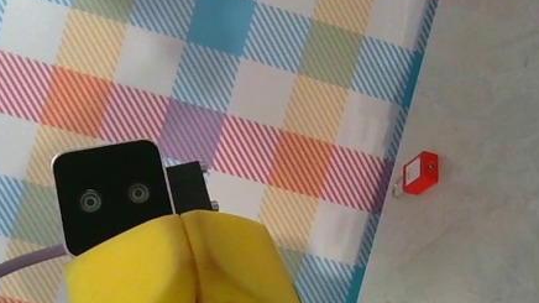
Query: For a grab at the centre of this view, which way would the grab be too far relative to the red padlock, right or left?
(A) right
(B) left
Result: (B)
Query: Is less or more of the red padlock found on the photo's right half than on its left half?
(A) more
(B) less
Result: (A)
